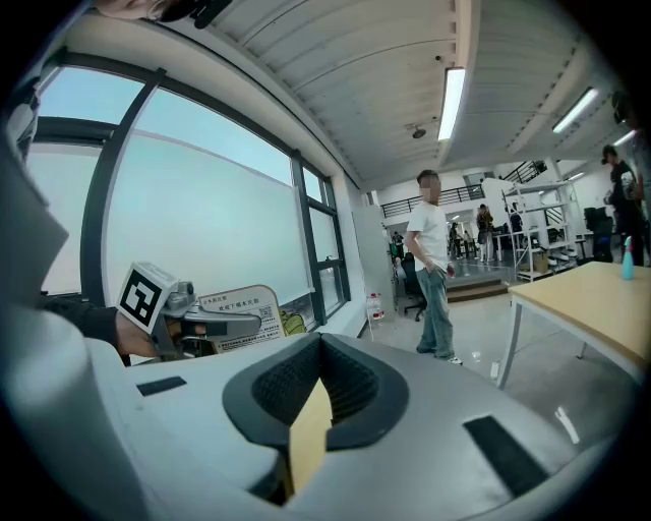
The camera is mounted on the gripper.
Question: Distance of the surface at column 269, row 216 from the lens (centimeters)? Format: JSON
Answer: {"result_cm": 131.8}

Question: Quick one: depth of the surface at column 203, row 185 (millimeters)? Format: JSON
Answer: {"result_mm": 821}

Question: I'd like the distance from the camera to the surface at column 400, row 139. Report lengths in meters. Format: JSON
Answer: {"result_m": 1.973}

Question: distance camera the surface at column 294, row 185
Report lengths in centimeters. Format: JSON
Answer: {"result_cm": 172.5}

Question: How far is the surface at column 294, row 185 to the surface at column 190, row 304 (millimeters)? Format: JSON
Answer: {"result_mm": 1824}

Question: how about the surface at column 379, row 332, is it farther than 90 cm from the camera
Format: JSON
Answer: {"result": true}

